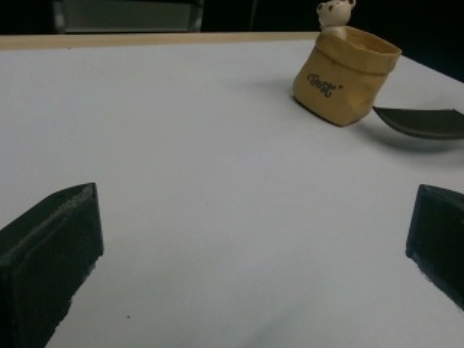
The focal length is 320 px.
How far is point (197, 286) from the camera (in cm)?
15.7
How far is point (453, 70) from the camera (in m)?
1.187
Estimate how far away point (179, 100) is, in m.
0.294
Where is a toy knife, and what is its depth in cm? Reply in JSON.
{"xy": [429, 122], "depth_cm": 30.6}
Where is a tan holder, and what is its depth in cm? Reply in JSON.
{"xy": [345, 83], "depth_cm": 29.2}
